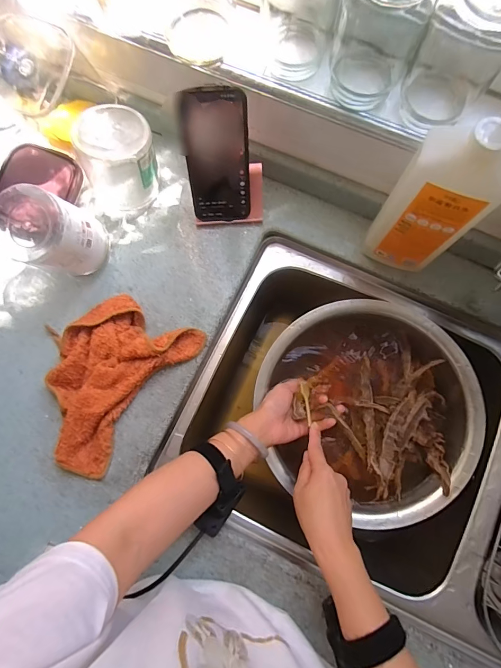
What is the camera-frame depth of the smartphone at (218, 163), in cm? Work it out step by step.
Edges: (212, 85), (218, 222)
True size parallel to the image plane ≈ 17.2 cm
Size in the image = √((218 − 212)² + (222 − 85)²) = 137 px
Focal length ≈ 360 px
Depth = focal length × true size ÷ size in the image = 360 × 17.2 ÷ 137 = 45.2 cm
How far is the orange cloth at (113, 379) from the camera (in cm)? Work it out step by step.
Edges: (194, 328), (79, 476)
True size parallel to the image plane ≈ 24.2 cm
Size in the image = √((194 − 79)² + (476 − 328)²) = 187 px
Depth = focal length × true size ÷ size in the image = 360 × 24.2 ÷ 187 = 46.6 cm
